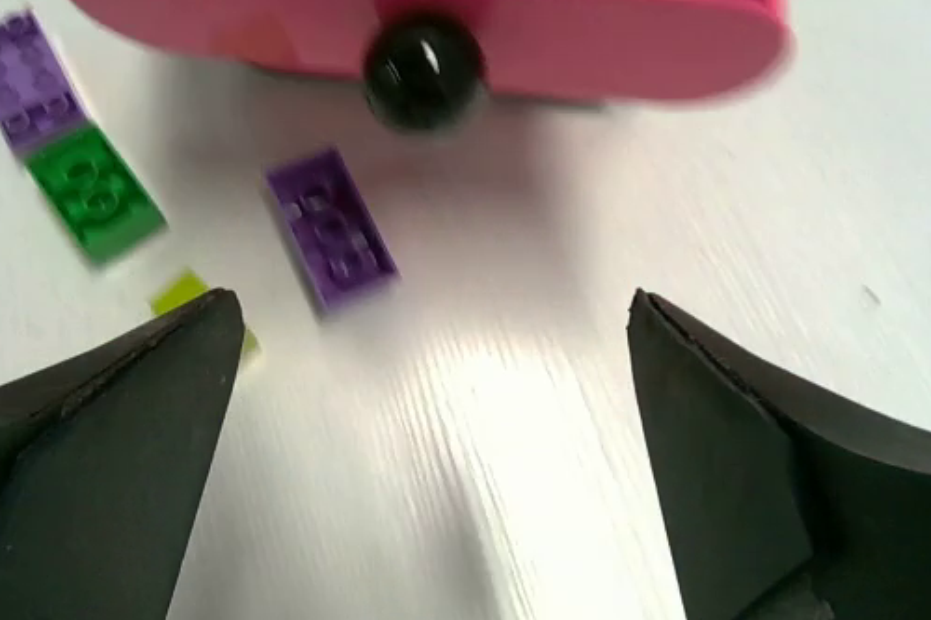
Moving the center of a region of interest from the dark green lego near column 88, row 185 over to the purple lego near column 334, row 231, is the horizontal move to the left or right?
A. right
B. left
A
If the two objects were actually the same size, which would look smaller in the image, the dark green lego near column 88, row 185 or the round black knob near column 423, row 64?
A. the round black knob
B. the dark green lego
B
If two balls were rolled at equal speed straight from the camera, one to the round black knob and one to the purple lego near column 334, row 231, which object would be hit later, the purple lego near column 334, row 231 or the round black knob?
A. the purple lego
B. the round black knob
A
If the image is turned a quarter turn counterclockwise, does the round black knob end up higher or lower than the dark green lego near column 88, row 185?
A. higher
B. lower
A
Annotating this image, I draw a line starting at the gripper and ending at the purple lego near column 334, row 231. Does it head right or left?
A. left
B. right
A
